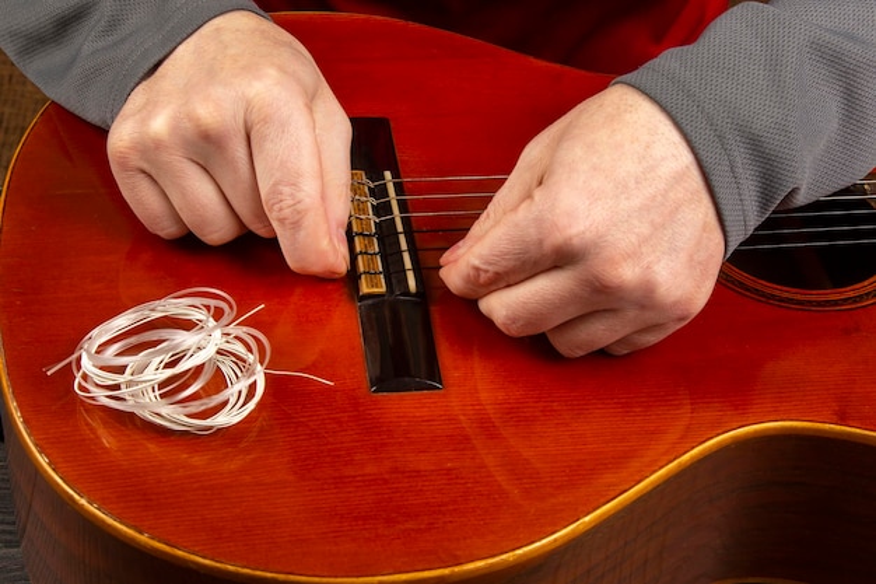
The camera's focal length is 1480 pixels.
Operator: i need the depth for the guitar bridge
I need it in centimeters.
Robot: 97.8 cm
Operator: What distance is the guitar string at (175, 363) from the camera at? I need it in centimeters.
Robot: 90.0 cm
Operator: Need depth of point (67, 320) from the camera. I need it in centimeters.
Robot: 91.0 cm
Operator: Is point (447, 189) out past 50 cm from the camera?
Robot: yes
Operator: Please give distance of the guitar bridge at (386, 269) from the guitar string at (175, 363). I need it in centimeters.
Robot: 15.9 cm
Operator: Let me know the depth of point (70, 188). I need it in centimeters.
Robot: 99.6 cm
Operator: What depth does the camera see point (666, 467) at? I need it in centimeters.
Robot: 91.6 cm
